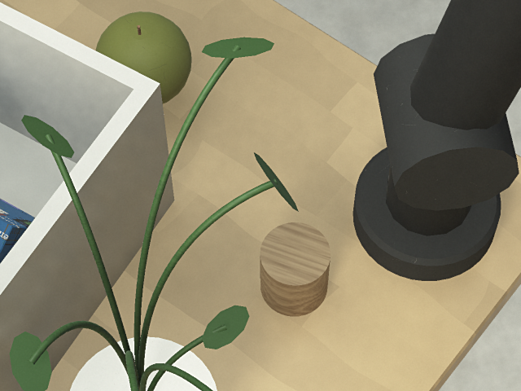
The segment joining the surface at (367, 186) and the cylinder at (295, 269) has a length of 0.103 m.
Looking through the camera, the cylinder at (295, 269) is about 1.004 m away.
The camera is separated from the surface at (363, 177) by 1.066 m.
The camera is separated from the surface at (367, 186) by 1.062 m.
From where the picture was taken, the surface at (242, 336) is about 1.039 m away.
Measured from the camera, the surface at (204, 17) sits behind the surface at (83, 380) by 0.261 m.
